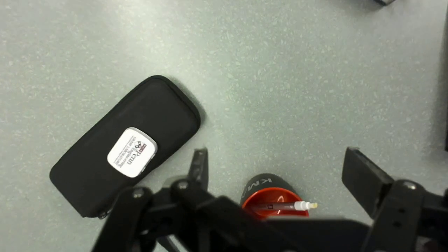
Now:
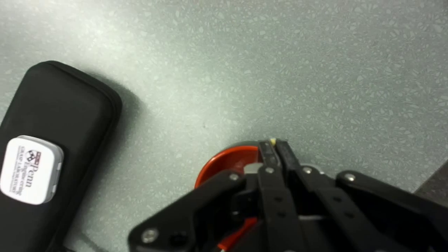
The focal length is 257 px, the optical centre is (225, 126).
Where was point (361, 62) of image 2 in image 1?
[364, 150]
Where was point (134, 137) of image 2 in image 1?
[196, 143]
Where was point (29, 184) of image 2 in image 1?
[129, 163]
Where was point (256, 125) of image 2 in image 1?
[283, 165]
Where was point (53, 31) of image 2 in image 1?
[162, 46]
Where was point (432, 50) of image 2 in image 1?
[407, 158]
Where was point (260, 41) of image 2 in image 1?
[307, 113]
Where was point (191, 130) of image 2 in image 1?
[238, 153]
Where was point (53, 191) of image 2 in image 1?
[142, 171]
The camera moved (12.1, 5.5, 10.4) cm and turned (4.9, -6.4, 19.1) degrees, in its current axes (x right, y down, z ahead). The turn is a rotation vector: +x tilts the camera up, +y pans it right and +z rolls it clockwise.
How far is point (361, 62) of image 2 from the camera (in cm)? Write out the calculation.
Same point in image 1: (364, 150)
Lens distortion: small
Corrected for the turn = (364, 150) rotated by (-4.9, 6.4, -19.1) degrees = (408, 119)
Disparity in y = 119 - 62 = 57 px
Pixels from centre = 119 - 126 = -7 px
Depth = (focal length * move down - pixels from centre * move ahead) / disparity = (257 * 5.5 - (-7) * 10.4) / 57 = (1413.5 - (-72.8)) / 57 = 1486.3 / 57 = 26.1 cm
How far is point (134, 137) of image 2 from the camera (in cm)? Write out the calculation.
Same point in image 1: (196, 143)
Lens distortion: small
Corrected for the turn = (196, 143) rotated by (-4.9, 6.4, -19.1) degrees = (235, 169)
Disparity in x = 235 - 134 = 101 px
Pixels from centre = 235 - 225 = 10 px
Depth = (focal length * move right - pixels from centre * move ahead) / disparity = (257 * 12.1 - 10 * 10.4) / 101 = (3109.7 - 104) / 101 = 3005.7 / 101 = 29.8 cm
